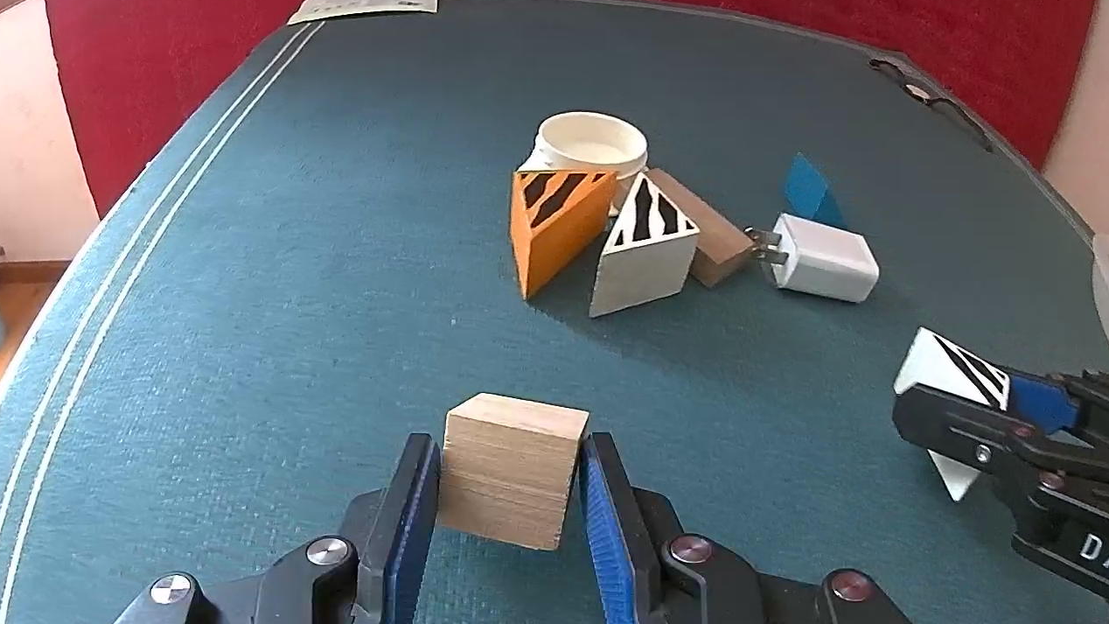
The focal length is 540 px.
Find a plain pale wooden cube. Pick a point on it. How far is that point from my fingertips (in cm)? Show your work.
Where the fingertips would meet: pixel (514, 451), depth ~ 13.1 cm
Plain pale wooden cube: pixel (512, 471), depth ~ 11.6 cm
Ahead = object depth - fingertip depth = 11.6 - 13.1 = -1.5 cm
Right of the fingertips ~ -0.1 cm
Down from the fingertips ~ 0.1 cm
Distance = sqrt(ahead**2 + right**2 + down**2) = sqrt((-1.5)**2 + (-0.1)**2 + 0.1**2) = 1.5 cm
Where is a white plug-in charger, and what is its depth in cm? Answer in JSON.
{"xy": [821, 257], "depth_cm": 19.1}
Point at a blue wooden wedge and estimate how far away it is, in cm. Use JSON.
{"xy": [814, 186], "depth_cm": 23.0}
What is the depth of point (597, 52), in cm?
38.7
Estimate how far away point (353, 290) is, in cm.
19.7
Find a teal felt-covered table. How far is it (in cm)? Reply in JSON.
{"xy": [248, 262], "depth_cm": 20.5}
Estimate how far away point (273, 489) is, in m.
0.139
